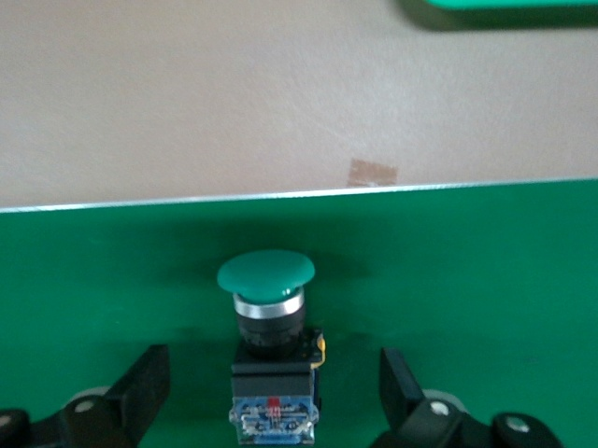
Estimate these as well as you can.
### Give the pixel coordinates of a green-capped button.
(x=269, y=322)

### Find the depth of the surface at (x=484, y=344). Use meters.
The camera is 0.158m from the surface at (x=484, y=344).

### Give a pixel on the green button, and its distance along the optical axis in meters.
(x=267, y=276), 0.145m

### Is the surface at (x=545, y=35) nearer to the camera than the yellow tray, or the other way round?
No yellow tray in view, so I can't say.

